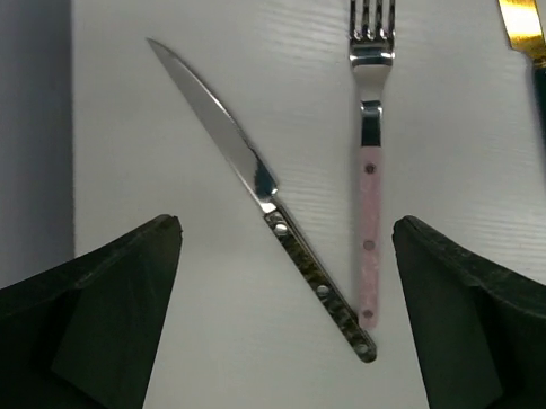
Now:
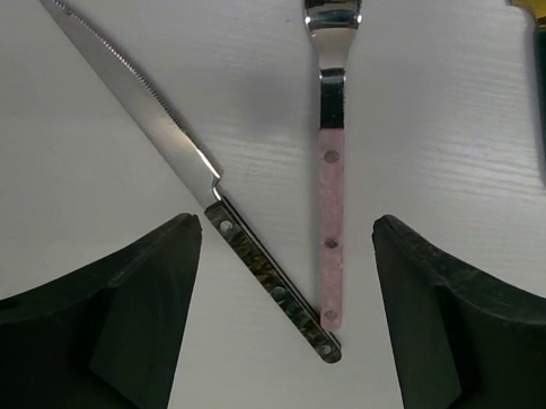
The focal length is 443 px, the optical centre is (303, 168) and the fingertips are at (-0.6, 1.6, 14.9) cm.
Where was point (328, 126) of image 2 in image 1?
[367, 144]
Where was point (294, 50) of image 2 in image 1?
[342, 85]
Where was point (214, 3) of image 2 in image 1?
[281, 50]
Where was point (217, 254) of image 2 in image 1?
[273, 256]
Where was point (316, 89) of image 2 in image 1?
[358, 116]
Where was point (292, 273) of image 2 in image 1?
[335, 274]
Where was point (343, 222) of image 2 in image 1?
[380, 226]
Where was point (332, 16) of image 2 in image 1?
[370, 56]
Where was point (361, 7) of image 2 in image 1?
[394, 49]
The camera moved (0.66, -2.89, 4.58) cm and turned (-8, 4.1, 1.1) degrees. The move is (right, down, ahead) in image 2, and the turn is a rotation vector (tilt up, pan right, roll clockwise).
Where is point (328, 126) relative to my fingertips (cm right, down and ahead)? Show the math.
In image 1: (367, 144)
Lens distortion: small
With the camera's turn undone = (367, 144) rotated by (8, -4.1, -1.1) degrees = (335, 81)
Parallax in y = 81 - 126 = -45 px
Pixels from centre = 81 - 168 = -87 px
Depth = (focal length * move down - pixels from centre * move ahead) / parallax = (443 * (-2.89) - (-87) * 4.58) / (-45) = (-1280.27 - (-398.46)) / (-45) = -881.81 / (-45) = 19.6 cm
Right of the camera = (x - centre x) * depth / focal length = (328 - 303) * 19.6 / 443 = 1.1 cm
Down from the camera = (y - centre y) * depth / focal length = (126 - 168) * 19.6 / 443 = -1.9 cm
Offset = (right, down, depth) - fingertips = (1.1, -1.9, 19.6) - (-0.6, 1.6, 14.9) = (1.7, -3.5, 4.7) cm
If I closed now, would that point be between the fingertips? no
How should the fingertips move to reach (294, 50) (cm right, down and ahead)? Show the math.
In image 1: (342, 85)
Lens distortion: small
With the camera's turn undone = (342, 85) rotated by (8, -4.1, -1.1) degrees = (309, 19)
Parallax in y = 19 - 50 = -31 px
Pixels from centre = 19 - 168 = -149 px
Depth = (focal length * move down - pixels from centre * move ahead) / parallax = (443 * (-2.89) - (-149) * 4.58) / (-31) = (-1280.27 - (-682.42)) / (-31) = -597.85 / (-31) = 19.3 cm
Right of the camera = (x - centre x) * depth / focal length = (294 - 303) * 19.3 / 443 = -0.4 cm
Down from the camera = (y - centre y) * depth / focal length = (50 - 168) * 19.3 / 443 = -5.1 cm
Offset = (right, down, depth) - fingertips = (-0.4, -5.1, 19.3) - (-0.6, 1.6, 14.9) = (0.2, -6.7, 4.4) cm
If I closed now, would that point be between the fingertips? no
